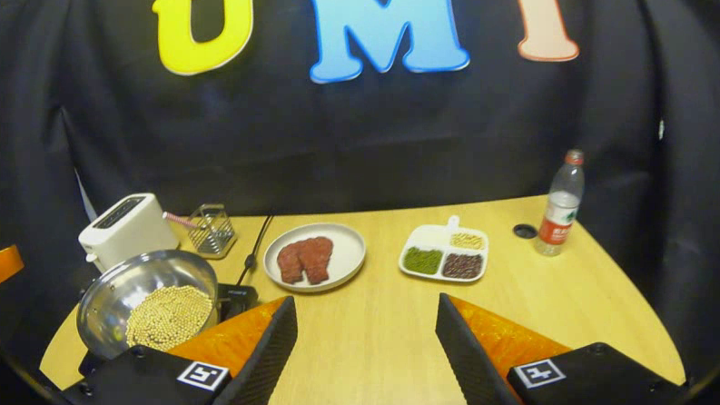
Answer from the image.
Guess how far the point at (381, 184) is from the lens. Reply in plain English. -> Roughly 28.2 in.
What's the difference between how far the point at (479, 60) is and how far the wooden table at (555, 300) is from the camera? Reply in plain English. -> It's 6.0 in deeper.
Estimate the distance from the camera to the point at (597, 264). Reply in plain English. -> The point at (597, 264) sits about 16.6 in away.
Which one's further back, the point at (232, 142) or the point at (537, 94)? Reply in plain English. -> I think the point at (232, 142).
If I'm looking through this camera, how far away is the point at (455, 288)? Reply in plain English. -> 18.4 in or so.
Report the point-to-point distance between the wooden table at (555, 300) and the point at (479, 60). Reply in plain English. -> Somewhere around 22.5 in.
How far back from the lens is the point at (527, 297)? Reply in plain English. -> 16.2 in or so.
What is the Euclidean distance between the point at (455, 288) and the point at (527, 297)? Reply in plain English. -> About 5.1 in, straight-line.
